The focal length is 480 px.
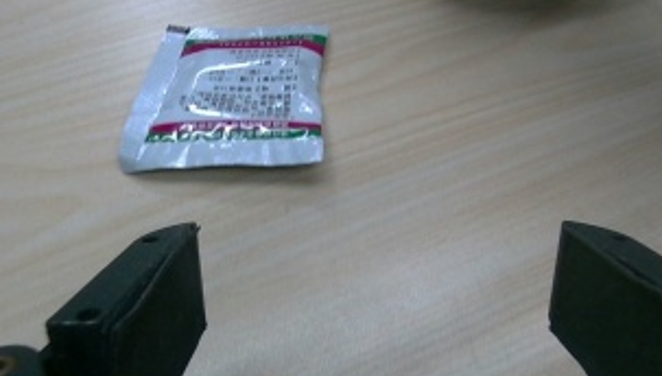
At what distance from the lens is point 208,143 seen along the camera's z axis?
161 mm

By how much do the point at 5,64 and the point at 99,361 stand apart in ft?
0.593

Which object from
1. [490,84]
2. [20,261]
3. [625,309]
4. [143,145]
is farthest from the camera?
[490,84]

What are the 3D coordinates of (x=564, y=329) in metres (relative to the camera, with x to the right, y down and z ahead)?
(0.045, 0.027, 0.088)

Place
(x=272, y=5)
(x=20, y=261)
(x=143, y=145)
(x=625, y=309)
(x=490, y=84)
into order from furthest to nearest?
(x=272, y=5) → (x=490, y=84) → (x=143, y=145) → (x=20, y=261) → (x=625, y=309)

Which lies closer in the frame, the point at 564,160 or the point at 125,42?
the point at 564,160

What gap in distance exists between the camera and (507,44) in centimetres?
20.8

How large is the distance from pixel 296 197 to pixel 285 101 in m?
0.037

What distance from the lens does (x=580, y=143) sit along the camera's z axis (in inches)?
6.87

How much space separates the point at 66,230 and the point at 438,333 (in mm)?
117

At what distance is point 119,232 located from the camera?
0.149 meters

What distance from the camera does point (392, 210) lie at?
0.155 metres

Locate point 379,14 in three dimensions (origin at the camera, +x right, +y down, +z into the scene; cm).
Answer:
(2.2, -7.9, 21.9)

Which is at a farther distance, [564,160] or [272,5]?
[272,5]

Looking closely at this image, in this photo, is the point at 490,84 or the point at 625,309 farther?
the point at 490,84

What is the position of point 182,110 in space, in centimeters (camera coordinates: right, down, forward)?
(-5.2, -2.7, 16.9)

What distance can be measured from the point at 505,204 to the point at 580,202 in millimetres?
26

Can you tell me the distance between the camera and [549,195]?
16.0cm

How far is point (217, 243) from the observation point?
147 millimetres

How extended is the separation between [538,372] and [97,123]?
168 millimetres

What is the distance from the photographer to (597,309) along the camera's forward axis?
0.079 metres

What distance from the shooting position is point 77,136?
6.78 inches

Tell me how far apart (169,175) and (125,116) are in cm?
3.5
